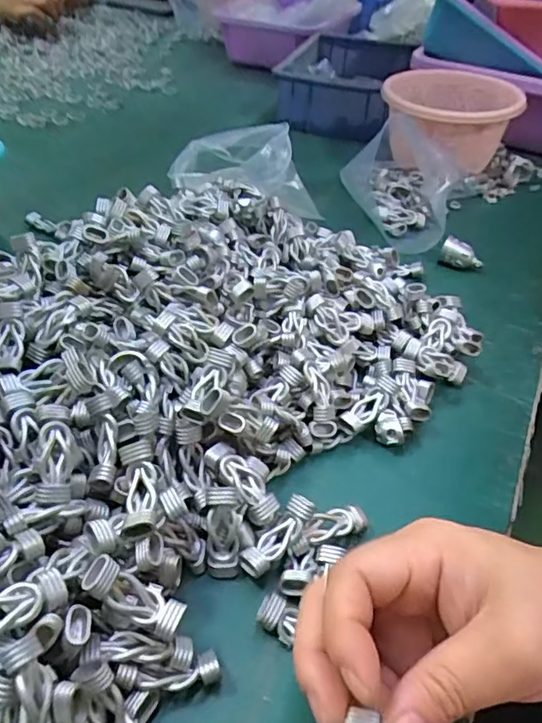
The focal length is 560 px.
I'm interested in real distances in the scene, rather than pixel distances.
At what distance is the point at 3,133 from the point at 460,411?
2.135ft

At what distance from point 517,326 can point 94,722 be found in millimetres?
385

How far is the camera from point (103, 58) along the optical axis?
968 mm

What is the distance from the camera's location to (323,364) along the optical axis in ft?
1.154

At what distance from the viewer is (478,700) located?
0.193 metres

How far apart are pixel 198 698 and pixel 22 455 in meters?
0.134

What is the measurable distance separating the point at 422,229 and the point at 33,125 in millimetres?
515

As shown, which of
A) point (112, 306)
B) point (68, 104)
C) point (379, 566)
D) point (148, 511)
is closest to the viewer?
point (379, 566)

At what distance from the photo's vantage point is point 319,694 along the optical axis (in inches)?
7.71

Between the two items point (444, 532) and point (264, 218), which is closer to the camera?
point (444, 532)

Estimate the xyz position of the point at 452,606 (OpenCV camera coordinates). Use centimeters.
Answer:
(6.7, 9.0, 20.8)

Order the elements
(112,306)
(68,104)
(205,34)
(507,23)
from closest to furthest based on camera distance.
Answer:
(112,306) → (507,23) → (68,104) → (205,34)

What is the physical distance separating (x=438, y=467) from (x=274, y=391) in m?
0.109

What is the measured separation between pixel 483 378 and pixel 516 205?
0.936ft

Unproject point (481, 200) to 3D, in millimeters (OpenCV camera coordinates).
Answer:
(227, -174, 608)

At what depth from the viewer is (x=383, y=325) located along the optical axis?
400mm

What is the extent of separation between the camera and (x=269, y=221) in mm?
448

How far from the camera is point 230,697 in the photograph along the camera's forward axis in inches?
9.50

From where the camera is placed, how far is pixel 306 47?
948mm

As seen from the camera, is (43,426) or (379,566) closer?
(379,566)

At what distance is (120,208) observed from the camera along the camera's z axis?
1.249ft

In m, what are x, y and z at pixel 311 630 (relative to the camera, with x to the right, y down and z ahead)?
(0.015, 0.101, 0.211)

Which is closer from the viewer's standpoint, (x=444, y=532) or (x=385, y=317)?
(x=444, y=532)
